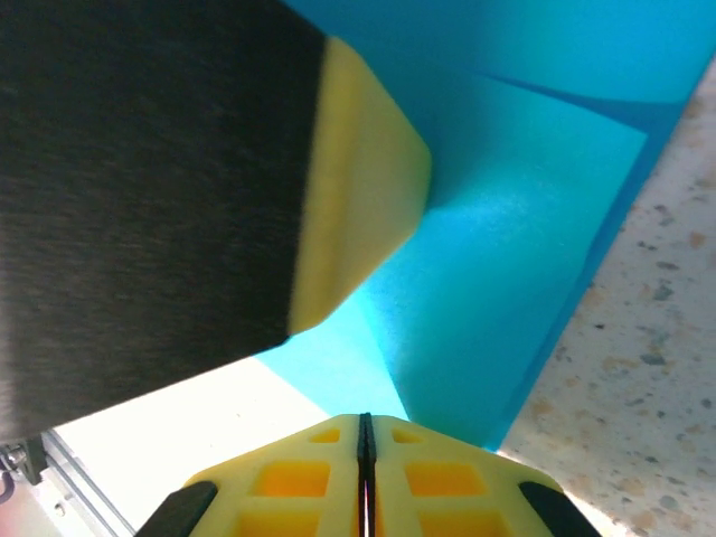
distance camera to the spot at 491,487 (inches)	2.4
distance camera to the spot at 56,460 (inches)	12.1
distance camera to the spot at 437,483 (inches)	2.8
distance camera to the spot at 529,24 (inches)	2.7
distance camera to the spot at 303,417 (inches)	5.1
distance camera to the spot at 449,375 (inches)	3.8
